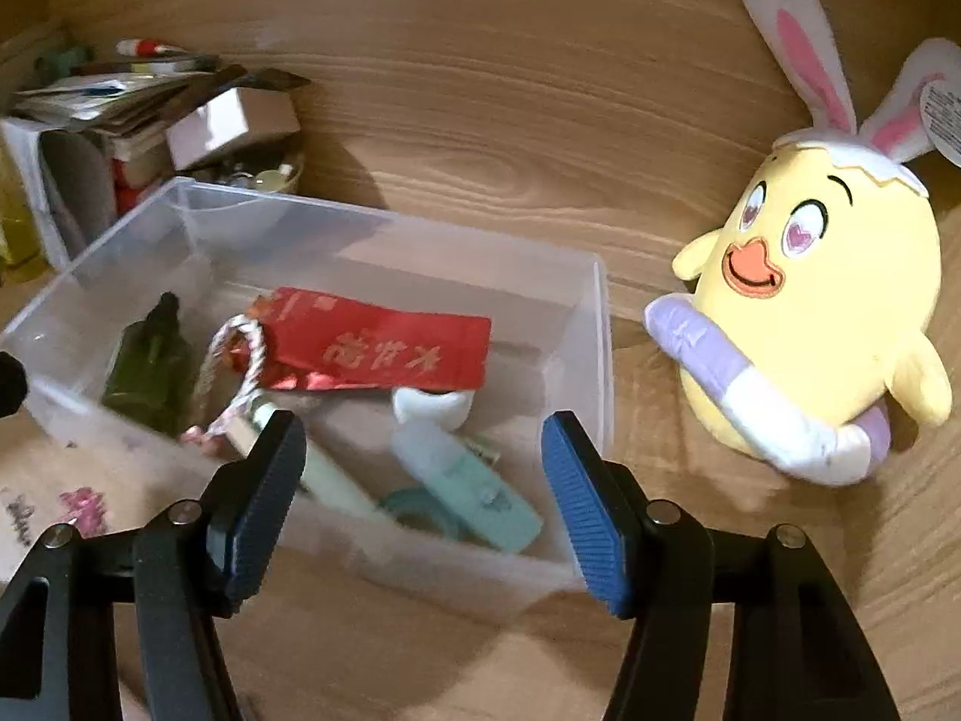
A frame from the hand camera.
- What does the red packet near (325, 340) measure lengthwise? [inches] Round it.
= 4
- Let me know the depth of the red packet near (325, 340). [inches] Round it.
= 9
